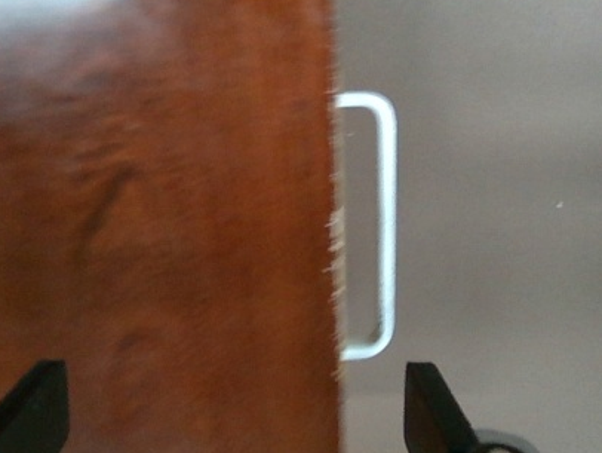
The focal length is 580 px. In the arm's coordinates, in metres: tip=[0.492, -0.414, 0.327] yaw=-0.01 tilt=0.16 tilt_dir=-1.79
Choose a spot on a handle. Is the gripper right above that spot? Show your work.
Handle: pixel (387, 229)
Spot straight below the gripper: (258, 241)
Offset right in the picture: about 0.100 m
Offset up in the picture: about -0.071 m, ignoring height (the point only appears above the landing spot because of the viewpoint)
Picture right, in the arm's axes = (cos(yaw), sin(yaw)) = (cos(-0.01), sin(-0.01)) = (1.000, -0.010)
Picture up, in the arm's axes = (-sin(yaw), cos(yaw)) = (0.010, 1.000)
Move = offset right * picture right + offset up * picture up = 0.100 * (1.000, -0.010) + (-0.071) * (0.010, 1.000) = (0.099, -0.072) m
Target = tip + move = (0.492, -0.414) + (0.099, -0.072) = (0.591, -0.486) m
Distance to move = sqrt(0.099^2 + (-0.072)^2) = 0.122 m
Lined up (within 0.02 m)? 0.122 >= 0.02, so no
